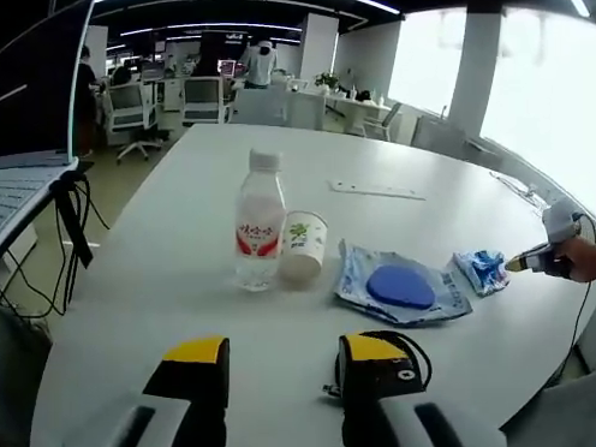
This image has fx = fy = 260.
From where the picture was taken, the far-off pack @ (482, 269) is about 0.372 m away.
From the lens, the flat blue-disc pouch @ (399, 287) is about 0.336 m away.
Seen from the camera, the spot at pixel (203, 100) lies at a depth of 2.250 m.
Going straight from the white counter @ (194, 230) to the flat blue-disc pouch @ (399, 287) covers 0.332 m.
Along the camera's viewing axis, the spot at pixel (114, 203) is 1.698 m out.
